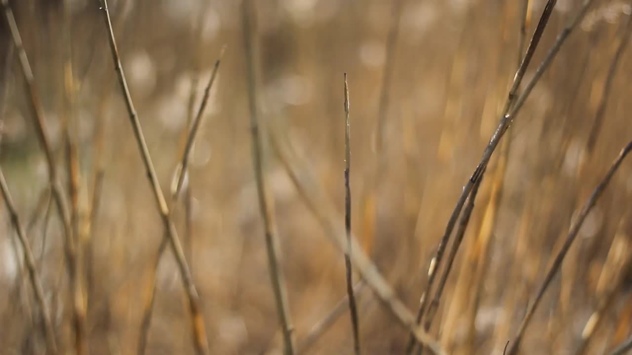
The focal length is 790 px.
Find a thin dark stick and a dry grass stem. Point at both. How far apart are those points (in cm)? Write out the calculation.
Thin dark stick: pixel (483, 159), depth ≈ 56.6 cm
Dry grass stem: pixel (194, 132), depth ≈ 68.4 cm
Gap across the image ≈ 22.7 cm
Depth gap = 68.4 - 56.6 = 11.8 cm
Total distance = √(gap across the image² + depth gap²) = √(22.7² + 11.8²) = 25.6 cm
